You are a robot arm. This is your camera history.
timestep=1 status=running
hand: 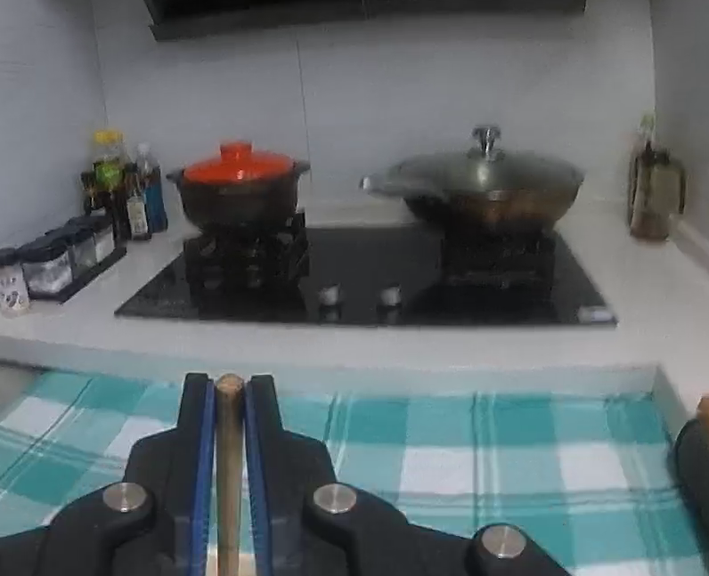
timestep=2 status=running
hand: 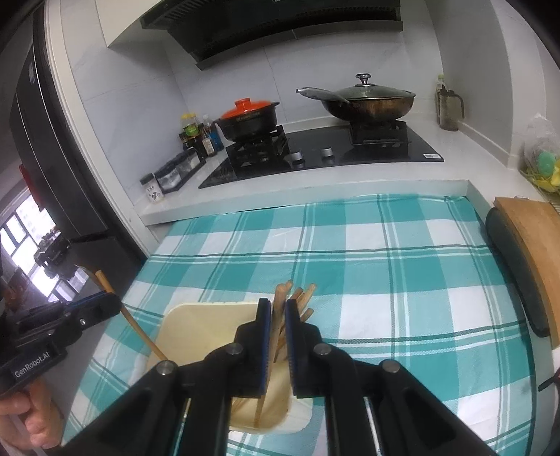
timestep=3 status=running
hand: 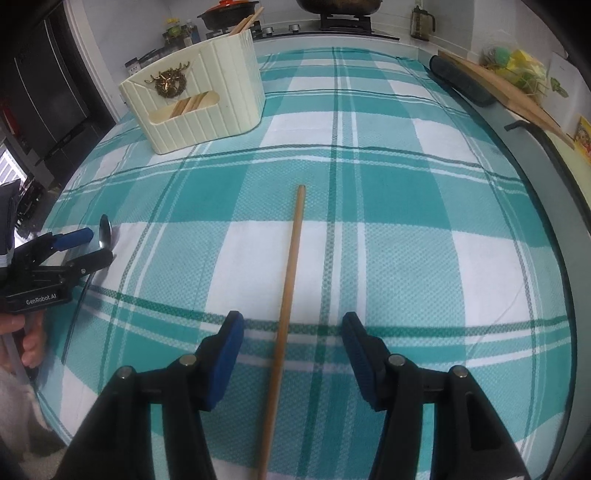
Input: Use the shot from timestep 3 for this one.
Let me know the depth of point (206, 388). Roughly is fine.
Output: 66 mm.
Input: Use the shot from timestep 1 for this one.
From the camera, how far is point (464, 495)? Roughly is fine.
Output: 521 mm.
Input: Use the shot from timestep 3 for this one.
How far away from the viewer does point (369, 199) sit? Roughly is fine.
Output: 168 mm.
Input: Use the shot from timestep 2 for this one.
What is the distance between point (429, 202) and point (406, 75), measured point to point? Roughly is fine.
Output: 678 mm.
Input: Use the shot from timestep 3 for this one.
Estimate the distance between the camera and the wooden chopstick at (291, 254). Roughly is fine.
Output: 154 mm.
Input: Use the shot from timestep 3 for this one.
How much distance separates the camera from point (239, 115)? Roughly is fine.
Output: 216 mm.
